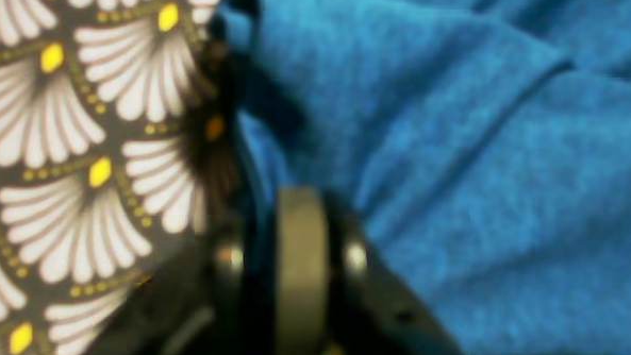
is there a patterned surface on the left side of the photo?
yes, there's a patterned surface on the left.
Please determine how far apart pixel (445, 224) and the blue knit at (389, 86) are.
3.3 centimetres
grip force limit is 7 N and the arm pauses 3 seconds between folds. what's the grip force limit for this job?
7 N
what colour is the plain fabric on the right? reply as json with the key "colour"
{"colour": "blue"}
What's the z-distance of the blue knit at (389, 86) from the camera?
12.9 centimetres
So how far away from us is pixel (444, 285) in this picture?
12.9 centimetres
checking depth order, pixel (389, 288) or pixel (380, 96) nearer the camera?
Pixel (389, 288)
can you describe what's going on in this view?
a wrinkled piece of plain cloth fills the right side, next to a dark surface with white fan shapes and yellow diamonds and dots. a blurry, dark gripper with a paler strip in the middle pokes in from the bottom, right up close to the cloth.
